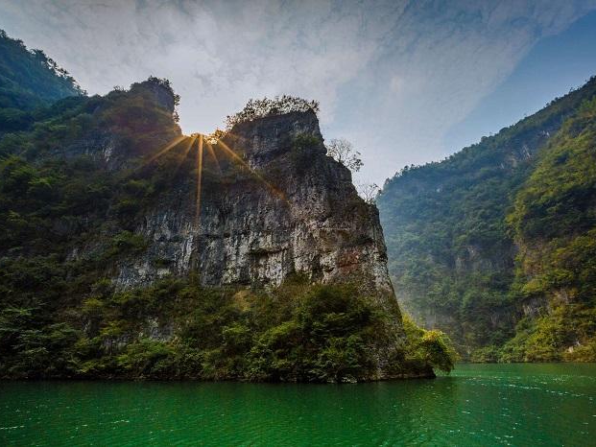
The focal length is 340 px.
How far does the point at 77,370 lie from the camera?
83.8 feet

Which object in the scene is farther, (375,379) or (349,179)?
(349,179)

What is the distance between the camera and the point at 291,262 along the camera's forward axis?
33.2 metres

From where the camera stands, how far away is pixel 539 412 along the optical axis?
12066 mm

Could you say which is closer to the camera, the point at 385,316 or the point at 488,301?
the point at 385,316

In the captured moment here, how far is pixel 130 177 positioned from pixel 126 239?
34.7 ft

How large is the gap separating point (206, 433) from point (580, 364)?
45.3 meters

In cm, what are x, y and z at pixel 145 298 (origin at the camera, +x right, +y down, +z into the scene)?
(-1410, 697, 3165)

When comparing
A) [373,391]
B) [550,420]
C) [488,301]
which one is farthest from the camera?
[488,301]

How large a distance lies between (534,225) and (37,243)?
76769 millimetres

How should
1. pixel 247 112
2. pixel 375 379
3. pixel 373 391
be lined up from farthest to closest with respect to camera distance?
pixel 247 112, pixel 375 379, pixel 373 391

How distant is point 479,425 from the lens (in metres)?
10.5

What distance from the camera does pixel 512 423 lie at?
1066 cm

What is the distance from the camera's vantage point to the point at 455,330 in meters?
66.3

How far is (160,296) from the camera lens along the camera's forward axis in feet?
106

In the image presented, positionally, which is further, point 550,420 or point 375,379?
point 375,379

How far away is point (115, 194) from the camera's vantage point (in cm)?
4184

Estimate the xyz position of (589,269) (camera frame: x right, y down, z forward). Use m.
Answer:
(41.93, 6.54, 46.75)

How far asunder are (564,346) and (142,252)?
55437 millimetres

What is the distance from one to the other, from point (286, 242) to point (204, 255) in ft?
30.7

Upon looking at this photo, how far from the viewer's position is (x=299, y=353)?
2403cm

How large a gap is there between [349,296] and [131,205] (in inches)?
1125

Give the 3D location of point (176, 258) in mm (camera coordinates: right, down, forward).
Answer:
(-13143, 3782, 36817)
